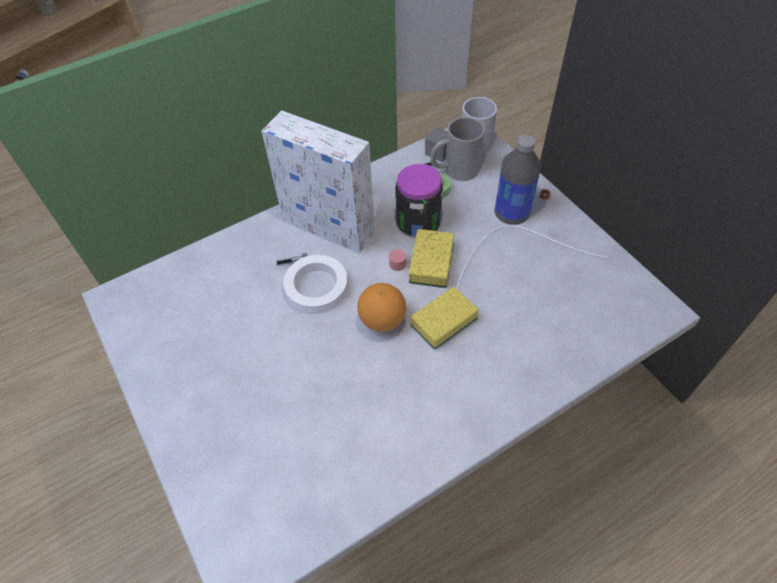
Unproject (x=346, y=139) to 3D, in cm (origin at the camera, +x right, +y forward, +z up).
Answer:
(-6.8, 100.5, 24.4)

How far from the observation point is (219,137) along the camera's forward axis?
147.0 cm

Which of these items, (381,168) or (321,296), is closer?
(321,296)

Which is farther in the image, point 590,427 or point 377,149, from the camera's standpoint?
point 377,149

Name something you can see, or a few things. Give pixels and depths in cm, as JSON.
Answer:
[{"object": "jar", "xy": [419, 199], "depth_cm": 109.1}]

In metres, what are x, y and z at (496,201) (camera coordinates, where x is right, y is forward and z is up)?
(0.204, 1.177, 0.169)

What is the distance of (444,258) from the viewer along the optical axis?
1104 millimetres

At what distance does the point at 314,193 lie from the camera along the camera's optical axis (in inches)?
42.61

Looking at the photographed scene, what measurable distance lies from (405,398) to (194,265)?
0.469 metres

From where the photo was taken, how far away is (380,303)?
1.002 meters

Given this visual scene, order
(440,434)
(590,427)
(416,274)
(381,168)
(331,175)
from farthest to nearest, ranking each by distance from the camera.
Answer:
1. (590,427)
2. (381,168)
3. (416,274)
4. (331,175)
5. (440,434)

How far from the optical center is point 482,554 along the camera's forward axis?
4.670ft

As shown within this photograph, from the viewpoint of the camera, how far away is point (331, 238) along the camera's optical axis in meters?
1.162

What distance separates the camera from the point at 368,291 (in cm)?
101.9

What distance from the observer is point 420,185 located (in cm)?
109.4

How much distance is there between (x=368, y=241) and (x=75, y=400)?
40.13 inches

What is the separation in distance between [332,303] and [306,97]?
0.679 metres

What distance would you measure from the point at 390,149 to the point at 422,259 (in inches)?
31.89
